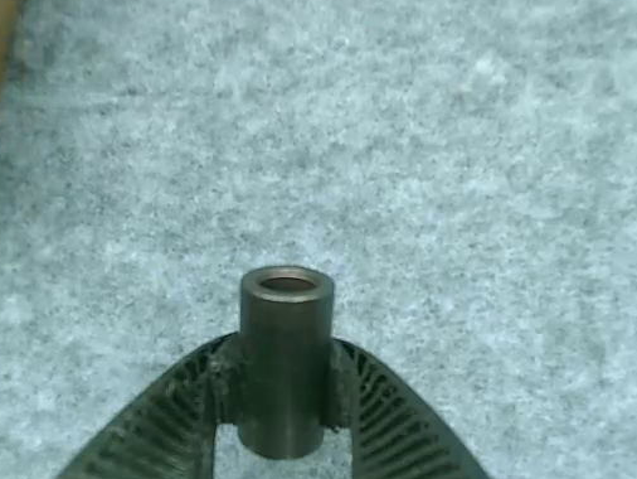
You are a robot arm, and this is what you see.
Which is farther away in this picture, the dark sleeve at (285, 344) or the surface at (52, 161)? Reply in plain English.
I think the surface at (52, 161).
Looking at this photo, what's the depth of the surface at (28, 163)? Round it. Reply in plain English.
Somewhere near 0.16 meters.
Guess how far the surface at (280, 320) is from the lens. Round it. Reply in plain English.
Somewhere near 0.11 meters.
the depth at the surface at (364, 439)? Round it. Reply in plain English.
0.09 meters.
